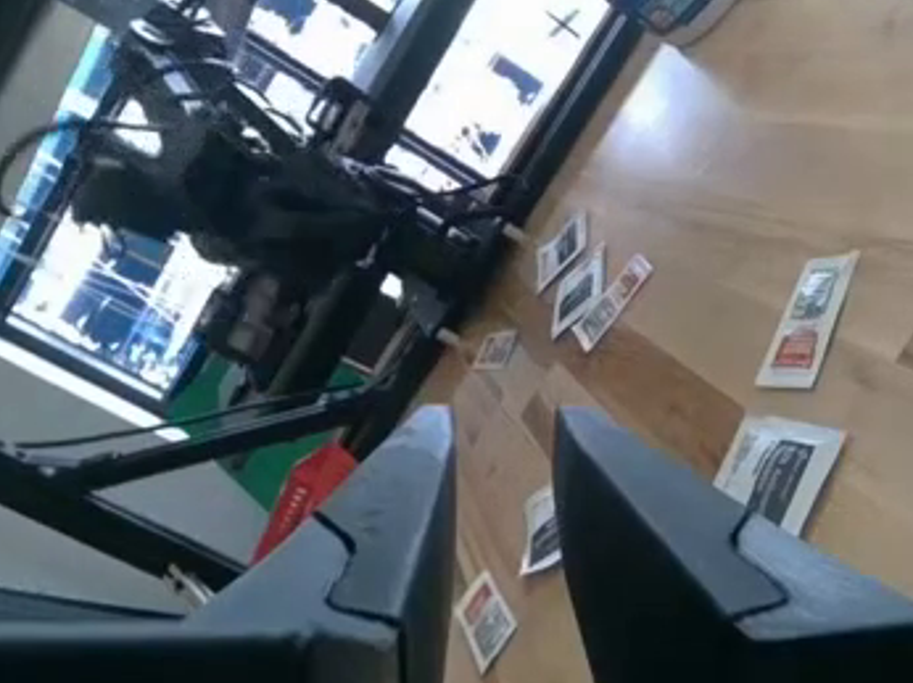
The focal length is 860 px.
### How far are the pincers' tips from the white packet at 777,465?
24.4cm

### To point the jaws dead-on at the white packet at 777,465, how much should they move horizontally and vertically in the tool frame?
11.7cm right and 11.6cm down

